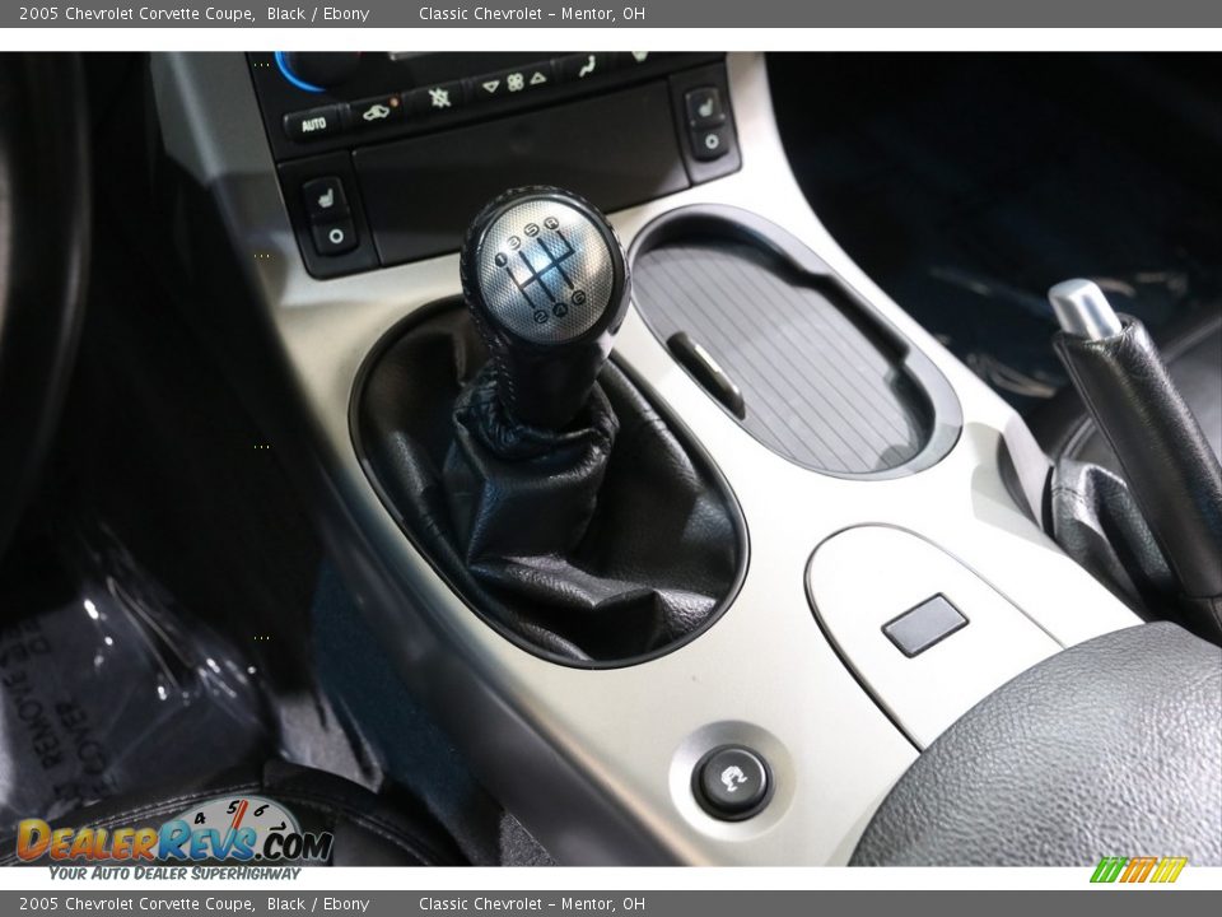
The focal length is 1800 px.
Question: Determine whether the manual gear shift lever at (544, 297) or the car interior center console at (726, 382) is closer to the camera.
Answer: The manual gear shift lever

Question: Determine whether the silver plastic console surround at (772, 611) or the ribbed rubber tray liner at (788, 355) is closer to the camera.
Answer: The silver plastic console surround

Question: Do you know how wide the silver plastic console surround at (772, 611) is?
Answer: 25.3 centimeters

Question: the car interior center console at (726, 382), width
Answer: 26.4 centimeters

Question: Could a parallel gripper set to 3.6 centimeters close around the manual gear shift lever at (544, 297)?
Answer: No

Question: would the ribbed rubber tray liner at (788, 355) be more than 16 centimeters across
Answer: No

